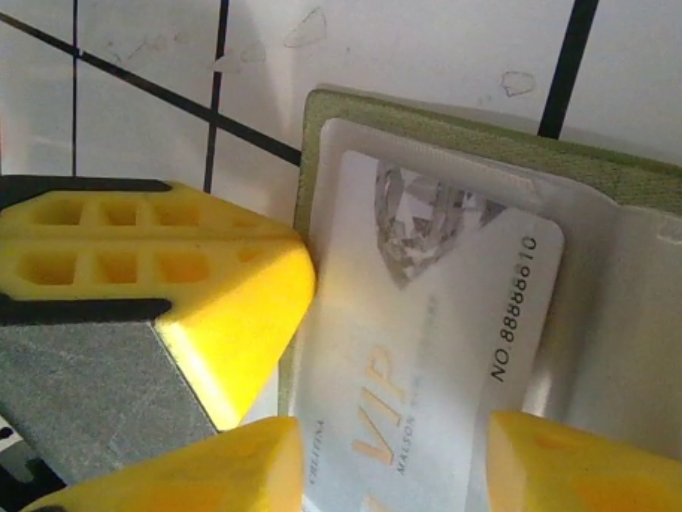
| real distance the card holder at (351, 108) to the spot at (88, 508) | 9 centimeters. |
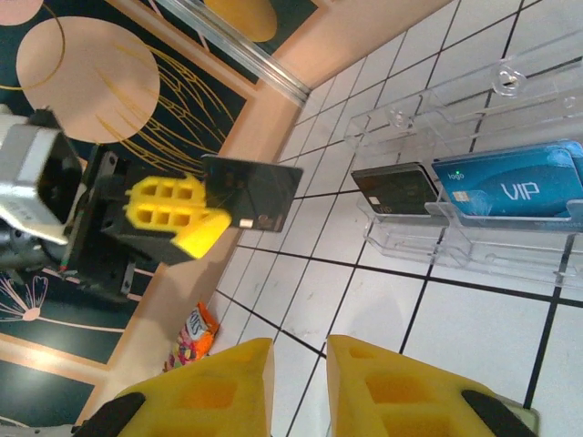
| real distance the spot at (140, 78) to the dark credit card at (252, 194) | 68 centimeters. |
